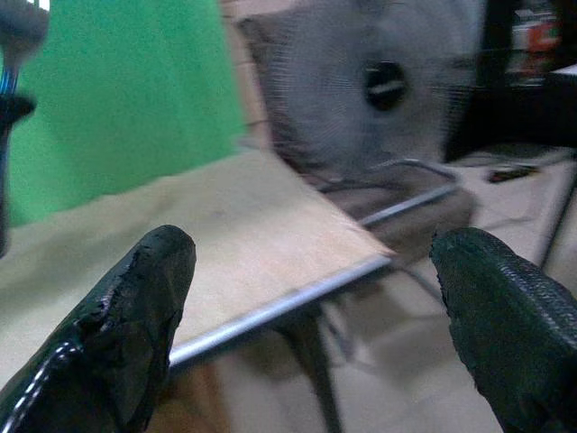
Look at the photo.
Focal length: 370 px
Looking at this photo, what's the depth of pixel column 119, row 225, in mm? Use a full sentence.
In camera coordinates, pixel column 119, row 225 has a depth of 472 mm.

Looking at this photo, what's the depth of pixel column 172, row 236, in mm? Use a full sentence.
The z-distance from the camera to pixel column 172, row 236 is 93 mm.

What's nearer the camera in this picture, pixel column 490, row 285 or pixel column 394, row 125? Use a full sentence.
For pixel column 490, row 285 versus pixel column 394, row 125, closer to the camera is pixel column 490, row 285.

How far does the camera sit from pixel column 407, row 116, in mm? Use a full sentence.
The range from the camera to pixel column 407, row 116 is 780 mm.

